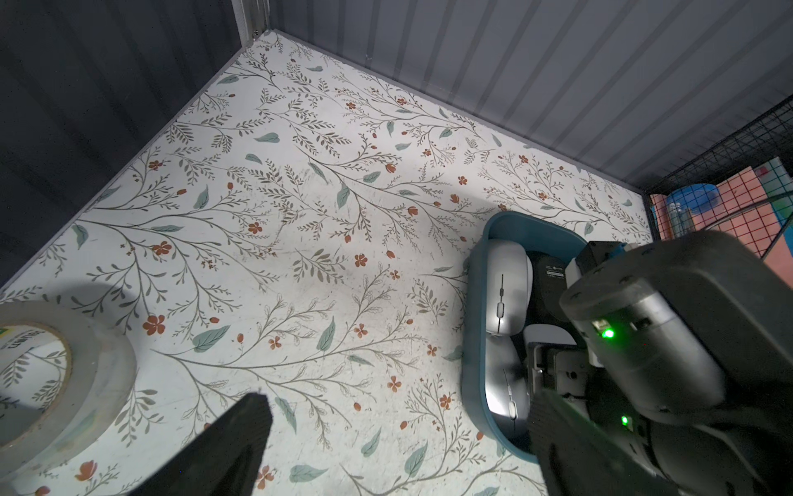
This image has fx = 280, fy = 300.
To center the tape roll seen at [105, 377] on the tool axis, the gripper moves 22.3 cm to the left and 9.2 cm down.
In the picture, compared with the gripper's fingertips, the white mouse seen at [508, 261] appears higher.
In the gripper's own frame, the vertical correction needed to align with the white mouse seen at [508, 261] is 7.2 cm down.
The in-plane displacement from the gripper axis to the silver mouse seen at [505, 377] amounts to 11.5 cm to the right and 15.9 cm down.
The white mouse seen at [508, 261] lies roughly 26.6 cm from the fingertips.
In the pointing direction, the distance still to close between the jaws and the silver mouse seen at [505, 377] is 14.1 cm.
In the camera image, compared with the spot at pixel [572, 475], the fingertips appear higher.
